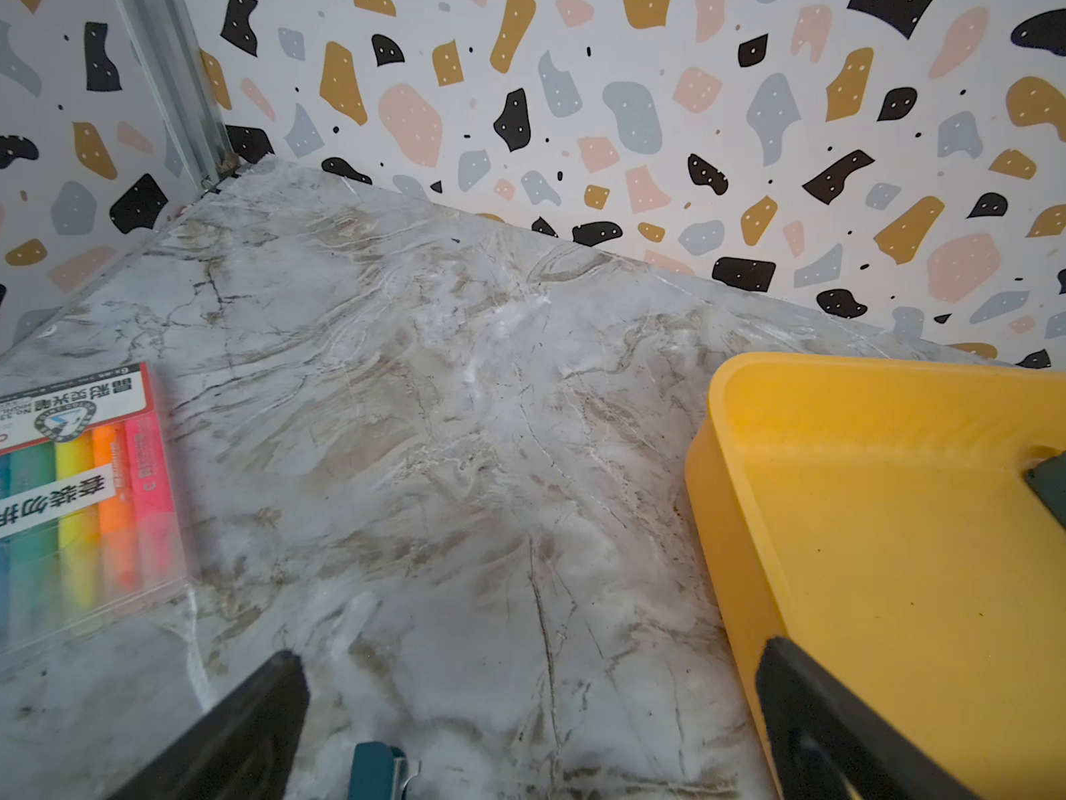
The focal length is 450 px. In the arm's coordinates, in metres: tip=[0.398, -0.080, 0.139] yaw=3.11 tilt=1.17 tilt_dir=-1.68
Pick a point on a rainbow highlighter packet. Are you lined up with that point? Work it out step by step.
Rainbow highlighter packet: pixel (51, 536)
Where the gripper would land, going straight down: (475, 744)
Gap right in the image ≈ -0.192 m
Gap up in the image ≈ 0.069 m
Image right, in the arm's axes = (cos(yaw), sin(yaw)) = (cos(3.11), sin(3.11)) = (-1.000, 0.032)
Image up, in the arm's axes = (-sin(yaw), cos(yaw)) = (-0.032, -1.000)
Move = gap right · image right + gap up · image up = -0.192 · (-1.000, 0.032) + 0.069 · (-0.032, -1.000) = (0.190, -0.075) m
Target = tip + move = (0.398, -0.080) + (0.190, -0.075) = (0.588, -0.155) m
Distance to move = √(0.190² + (-0.075)²) = 0.204 m
Lined up (within 0.02 m)? 0.204 ≥ 0.02, so no
